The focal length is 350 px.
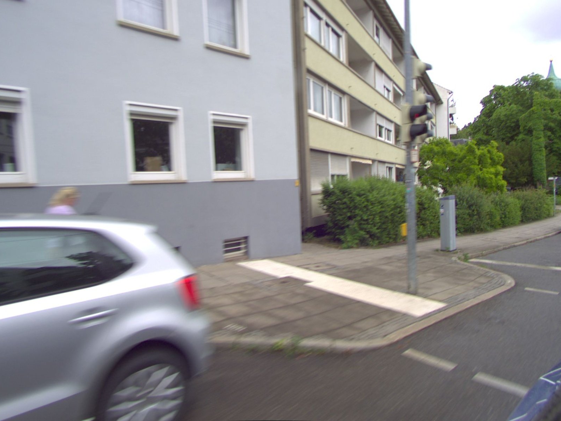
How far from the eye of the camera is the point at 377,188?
11684mm

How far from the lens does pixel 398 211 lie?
40.1 feet

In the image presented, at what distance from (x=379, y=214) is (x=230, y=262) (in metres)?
5.63

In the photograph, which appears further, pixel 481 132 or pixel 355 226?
pixel 481 132

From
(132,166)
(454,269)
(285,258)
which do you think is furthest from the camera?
(285,258)

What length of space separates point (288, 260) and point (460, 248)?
6.39m

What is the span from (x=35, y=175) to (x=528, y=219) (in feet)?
87.3

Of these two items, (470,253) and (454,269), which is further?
(470,253)

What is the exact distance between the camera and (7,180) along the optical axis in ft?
17.9

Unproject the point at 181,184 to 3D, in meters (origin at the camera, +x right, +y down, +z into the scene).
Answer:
(-2.06, -0.53, 7.20)

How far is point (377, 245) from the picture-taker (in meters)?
11.5

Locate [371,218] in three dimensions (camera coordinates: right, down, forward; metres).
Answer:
(2.91, 0.23, 11.17)

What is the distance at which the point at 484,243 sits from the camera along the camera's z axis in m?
13.1

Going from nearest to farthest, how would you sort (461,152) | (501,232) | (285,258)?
(285,258) → (501,232) → (461,152)

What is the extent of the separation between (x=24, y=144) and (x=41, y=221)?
15.2 ft

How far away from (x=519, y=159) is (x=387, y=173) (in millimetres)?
28895

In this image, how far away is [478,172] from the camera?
941 inches

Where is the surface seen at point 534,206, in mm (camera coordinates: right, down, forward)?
(16566, -225, 23149)

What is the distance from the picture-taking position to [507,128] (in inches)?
1910

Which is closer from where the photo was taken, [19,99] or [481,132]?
[19,99]

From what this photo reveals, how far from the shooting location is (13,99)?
17.7 ft

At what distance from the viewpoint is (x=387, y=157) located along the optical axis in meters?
22.3

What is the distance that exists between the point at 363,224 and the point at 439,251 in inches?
94.4
